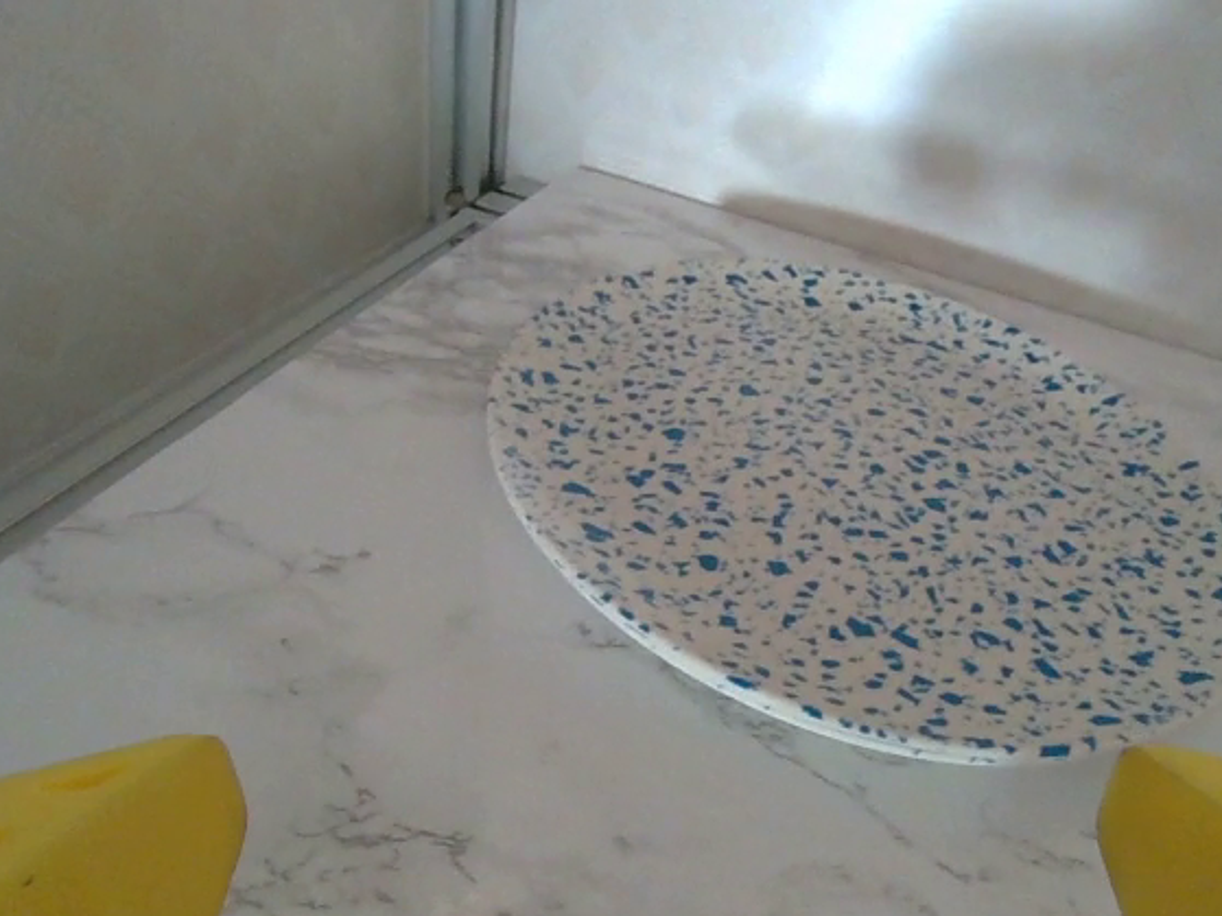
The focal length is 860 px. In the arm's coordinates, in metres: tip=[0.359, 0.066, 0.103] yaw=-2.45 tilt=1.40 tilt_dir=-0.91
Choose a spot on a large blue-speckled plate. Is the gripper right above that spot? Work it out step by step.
Large blue-speckled plate: at (873, 503)
Going straight down, the gripper lands: below the image
Offset right in the image: about 0.078 m
Offset up in the image: about 0.161 m
Image right, in the arm's axes = (cos(yaw), sin(yaw)) = (cos(-2.45), sin(-2.45)) = (-0.770, -0.638)
Image up, in the arm's axes = (-sin(yaw), cos(yaw)) = (0.638, -0.770)
Move = offset right * image right + offset up * image up = 0.078 * (-0.770, -0.638) + 0.161 * (0.638, -0.770) = (0.043, -0.174) m
Target = tip + move = (0.359, 0.066) + (0.043, -0.174) = (0.402, -0.108) m
Distance to move = sqrt(0.043^2 + (-0.174)^2) = 0.179 m
Lined up (within 0.02 m)? 0.179 >= 0.02, so no
